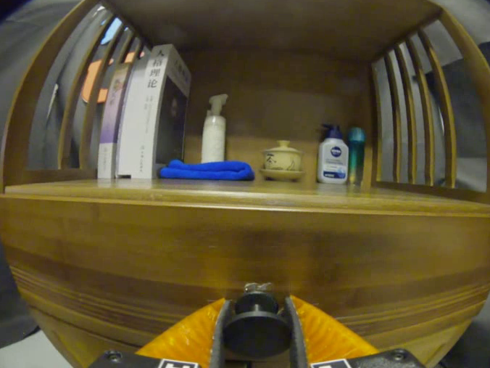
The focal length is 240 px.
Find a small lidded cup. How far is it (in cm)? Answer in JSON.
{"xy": [282, 160], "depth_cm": 41.7}
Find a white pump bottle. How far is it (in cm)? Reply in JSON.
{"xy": [214, 131], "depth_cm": 42.6}
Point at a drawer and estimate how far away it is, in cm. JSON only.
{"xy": [255, 257], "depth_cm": 14.1}
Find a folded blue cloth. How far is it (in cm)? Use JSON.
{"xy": [208, 170], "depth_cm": 34.7}
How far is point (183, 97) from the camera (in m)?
0.416
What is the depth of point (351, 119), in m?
0.479
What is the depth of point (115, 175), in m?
0.326
